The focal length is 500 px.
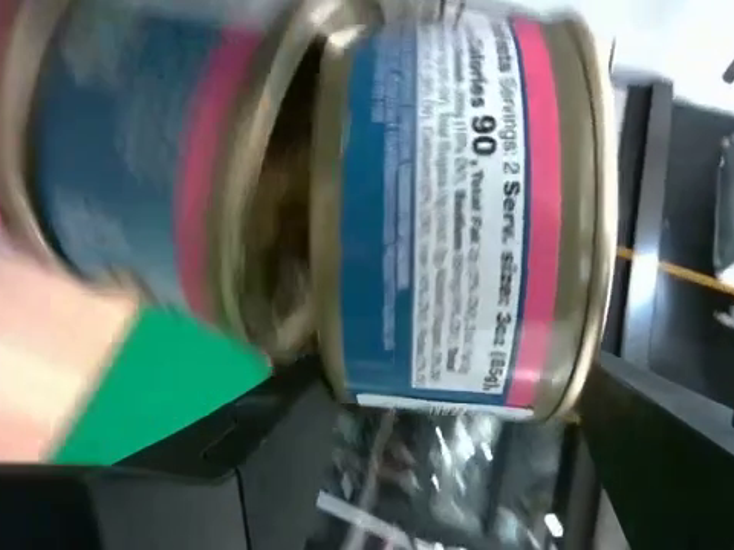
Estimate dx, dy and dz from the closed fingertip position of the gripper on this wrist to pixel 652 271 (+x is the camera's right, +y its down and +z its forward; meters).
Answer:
(2.113, -0.049, 3.446)

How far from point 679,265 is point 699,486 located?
4157 millimetres

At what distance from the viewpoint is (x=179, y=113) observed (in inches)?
3.12

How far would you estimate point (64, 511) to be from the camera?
0.037 metres

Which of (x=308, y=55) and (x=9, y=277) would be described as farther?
(x=9, y=277)

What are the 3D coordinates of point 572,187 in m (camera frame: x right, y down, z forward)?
(0.033, -0.014, 0.078)

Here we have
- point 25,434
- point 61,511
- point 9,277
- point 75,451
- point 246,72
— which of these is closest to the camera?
point 61,511

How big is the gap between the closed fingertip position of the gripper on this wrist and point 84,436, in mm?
253

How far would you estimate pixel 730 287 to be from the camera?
11.243 feet

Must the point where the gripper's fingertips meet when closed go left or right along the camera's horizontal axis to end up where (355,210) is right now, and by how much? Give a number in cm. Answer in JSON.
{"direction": "left", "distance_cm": 1.9}

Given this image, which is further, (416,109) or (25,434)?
(25,434)

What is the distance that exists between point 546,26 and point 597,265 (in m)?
0.042

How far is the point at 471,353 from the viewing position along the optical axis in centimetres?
8.5

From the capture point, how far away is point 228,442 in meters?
0.064

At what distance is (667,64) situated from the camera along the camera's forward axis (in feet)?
12.144

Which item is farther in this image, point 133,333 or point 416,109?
point 133,333

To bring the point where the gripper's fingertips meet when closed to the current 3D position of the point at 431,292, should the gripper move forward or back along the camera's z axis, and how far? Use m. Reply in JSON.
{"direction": "back", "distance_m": 0.028}

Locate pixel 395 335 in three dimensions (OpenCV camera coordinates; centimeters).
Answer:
(0.5, 1.0, 8.4)

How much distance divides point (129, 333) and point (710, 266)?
164.60 inches

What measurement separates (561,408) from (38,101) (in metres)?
0.104

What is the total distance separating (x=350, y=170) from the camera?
0.258ft

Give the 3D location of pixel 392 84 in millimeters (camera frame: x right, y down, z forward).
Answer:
(4, -31, 80)

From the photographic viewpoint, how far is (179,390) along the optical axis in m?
0.373

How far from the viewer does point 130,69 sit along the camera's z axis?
8.1 cm

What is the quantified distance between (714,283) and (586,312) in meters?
4.199

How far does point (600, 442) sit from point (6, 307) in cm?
15.5

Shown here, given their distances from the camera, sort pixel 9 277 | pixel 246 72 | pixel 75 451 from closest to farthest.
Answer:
1. pixel 246 72
2. pixel 9 277
3. pixel 75 451
